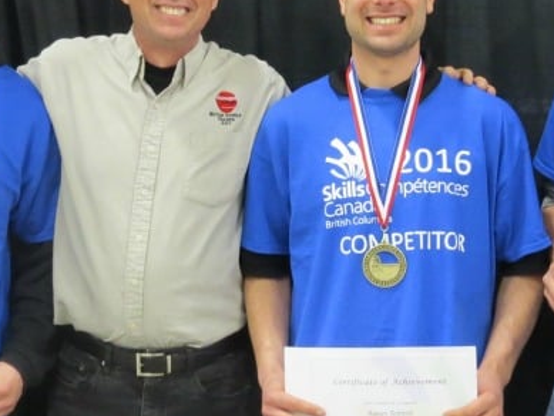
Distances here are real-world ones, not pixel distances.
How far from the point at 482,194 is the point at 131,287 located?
0.80 meters

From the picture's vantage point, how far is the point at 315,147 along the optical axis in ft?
6.77

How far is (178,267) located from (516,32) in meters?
1.17

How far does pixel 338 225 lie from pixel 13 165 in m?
0.71

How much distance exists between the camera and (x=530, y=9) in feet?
8.56

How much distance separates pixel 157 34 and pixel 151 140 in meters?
0.24

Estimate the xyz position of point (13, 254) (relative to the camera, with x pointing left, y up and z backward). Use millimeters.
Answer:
(593, -104, -2197)

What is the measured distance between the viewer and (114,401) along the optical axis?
7.16 ft

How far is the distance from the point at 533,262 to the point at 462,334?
0.23 meters

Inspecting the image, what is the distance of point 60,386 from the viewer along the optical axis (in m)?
2.25

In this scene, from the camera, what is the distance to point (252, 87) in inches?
90.8

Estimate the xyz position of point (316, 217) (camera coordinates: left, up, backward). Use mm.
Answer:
(-85, -19, -2038)

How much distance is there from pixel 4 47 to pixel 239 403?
1.18 m

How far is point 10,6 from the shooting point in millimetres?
2663

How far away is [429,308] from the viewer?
78.2 inches

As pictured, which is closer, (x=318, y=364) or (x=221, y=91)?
(x=318, y=364)

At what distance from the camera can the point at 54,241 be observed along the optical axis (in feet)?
7.34

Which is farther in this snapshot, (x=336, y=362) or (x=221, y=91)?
(x=221, y=91)

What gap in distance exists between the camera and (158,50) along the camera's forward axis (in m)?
2.24

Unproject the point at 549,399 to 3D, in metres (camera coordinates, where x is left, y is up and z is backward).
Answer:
(-0.75, -0.53, -2.63)
